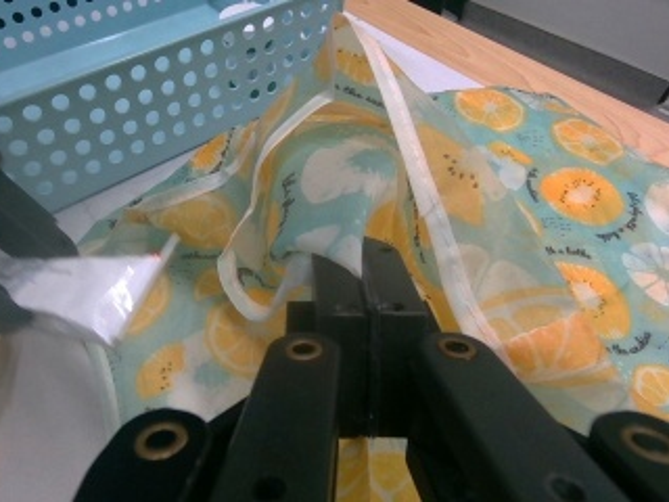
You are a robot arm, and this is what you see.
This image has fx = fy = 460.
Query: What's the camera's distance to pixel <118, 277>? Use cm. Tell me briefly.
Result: Seen from the camera, pixel <118, 277> lies at a depth of 14.2 centimetres.
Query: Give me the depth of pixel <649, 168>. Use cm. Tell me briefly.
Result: Pixel <649, 168> appears at a camera distance of 28.4 centimetres.
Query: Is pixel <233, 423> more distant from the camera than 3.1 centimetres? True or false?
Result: True
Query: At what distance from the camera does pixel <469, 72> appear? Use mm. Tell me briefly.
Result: Relative to the camera, pixel <469, 72> sits at a depth of 418 millimetres.
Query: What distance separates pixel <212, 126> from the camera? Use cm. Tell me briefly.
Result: Measured from the camera, pixel <212, 126> is 30.8 centimetres away.
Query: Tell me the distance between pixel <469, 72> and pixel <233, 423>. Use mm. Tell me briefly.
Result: Straight-line distance, pixel <469, 72> to pixel <233, 423>: 423 millimetres.
